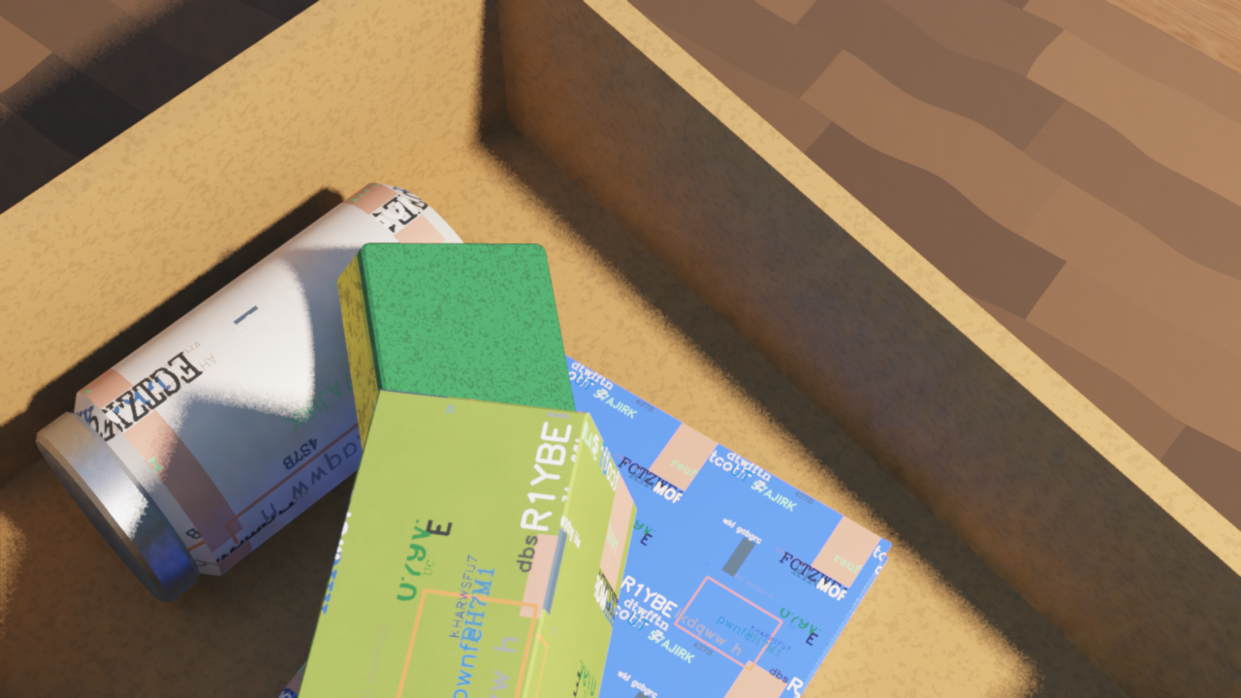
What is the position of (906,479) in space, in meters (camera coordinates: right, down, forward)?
(0.100, 0.046, 0.680)

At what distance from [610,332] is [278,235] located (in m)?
0.125

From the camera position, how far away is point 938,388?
0.617 m

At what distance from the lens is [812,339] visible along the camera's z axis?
66.8 centimetres

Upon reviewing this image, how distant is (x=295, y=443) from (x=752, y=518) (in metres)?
0.157

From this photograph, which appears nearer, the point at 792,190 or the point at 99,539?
the point at 792,190

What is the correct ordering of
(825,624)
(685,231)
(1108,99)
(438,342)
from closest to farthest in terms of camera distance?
(438,342) → (825,624) → (685,231) → (1108,99)

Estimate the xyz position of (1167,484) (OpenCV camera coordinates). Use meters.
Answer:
(0.156, 0.039, 0.556)

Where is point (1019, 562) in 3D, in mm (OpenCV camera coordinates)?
(133, 71, 650)

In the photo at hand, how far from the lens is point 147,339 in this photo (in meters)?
0.689

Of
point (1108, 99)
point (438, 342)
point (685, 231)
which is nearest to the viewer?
point (438, 342)

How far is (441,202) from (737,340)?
0.417 feet

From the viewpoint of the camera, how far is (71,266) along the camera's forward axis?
629mm

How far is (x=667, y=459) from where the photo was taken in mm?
677

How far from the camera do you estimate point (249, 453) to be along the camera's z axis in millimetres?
621

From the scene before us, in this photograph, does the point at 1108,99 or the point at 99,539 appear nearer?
the point at 99,539

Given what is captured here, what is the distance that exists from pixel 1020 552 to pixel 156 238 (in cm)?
30.6

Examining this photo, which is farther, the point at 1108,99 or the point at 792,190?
the point at 1108,99

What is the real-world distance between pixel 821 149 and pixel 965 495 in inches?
6.73

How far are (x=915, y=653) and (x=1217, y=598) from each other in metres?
0.123

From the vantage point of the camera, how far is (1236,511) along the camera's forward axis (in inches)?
26.89

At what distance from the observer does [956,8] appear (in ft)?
2.599

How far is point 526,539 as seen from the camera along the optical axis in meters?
0.497
